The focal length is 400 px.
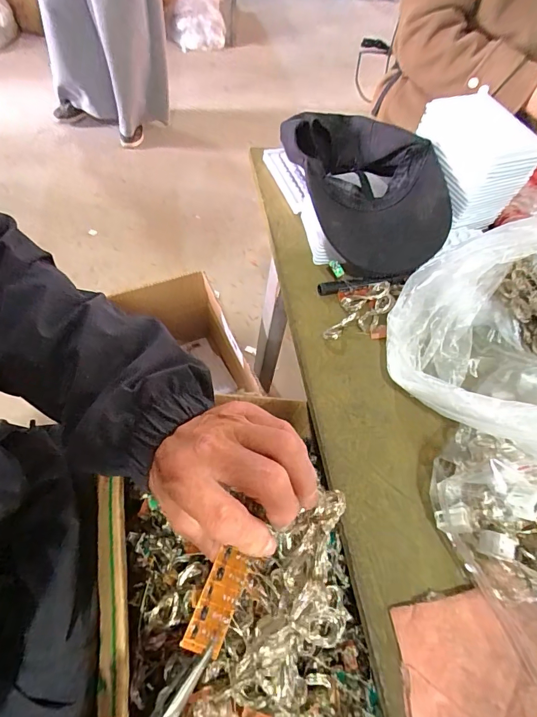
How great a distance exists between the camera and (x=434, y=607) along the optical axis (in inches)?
12.36

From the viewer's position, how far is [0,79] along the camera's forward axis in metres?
2.11

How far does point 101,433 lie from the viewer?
10.41 inches

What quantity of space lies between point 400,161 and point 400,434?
0.36 meters

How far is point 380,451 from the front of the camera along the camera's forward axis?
15.35 inches

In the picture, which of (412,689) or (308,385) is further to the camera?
(308,385)

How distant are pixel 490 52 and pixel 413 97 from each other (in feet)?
0.56

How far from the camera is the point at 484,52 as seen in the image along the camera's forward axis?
711 millimetres

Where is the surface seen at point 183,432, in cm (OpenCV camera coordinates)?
(-5.5, 4.8, 25.9)

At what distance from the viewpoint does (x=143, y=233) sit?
154.6 centimetres

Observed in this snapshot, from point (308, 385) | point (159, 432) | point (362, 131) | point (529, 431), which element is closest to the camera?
point (159, 432)

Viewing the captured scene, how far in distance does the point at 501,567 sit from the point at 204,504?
10.14 inches

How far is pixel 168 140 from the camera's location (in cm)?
215.7

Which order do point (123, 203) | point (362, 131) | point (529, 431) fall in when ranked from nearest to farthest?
point (529, 431)
point (362, 131)
point (123, 203)

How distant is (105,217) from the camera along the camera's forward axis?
61.23 inches

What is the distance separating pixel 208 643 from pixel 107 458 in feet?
0.42

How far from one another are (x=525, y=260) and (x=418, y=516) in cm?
29.4

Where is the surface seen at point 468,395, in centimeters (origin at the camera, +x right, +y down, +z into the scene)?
(16.1, 3.0, 32.3)

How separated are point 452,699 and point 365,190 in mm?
510

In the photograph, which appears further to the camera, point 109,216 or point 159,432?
point 109,216

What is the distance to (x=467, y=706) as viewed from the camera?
0.29 metres

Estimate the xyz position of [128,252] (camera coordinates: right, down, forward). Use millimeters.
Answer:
(-558, -420, 1596)

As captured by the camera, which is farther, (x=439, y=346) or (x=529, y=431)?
(x=439, y=346)
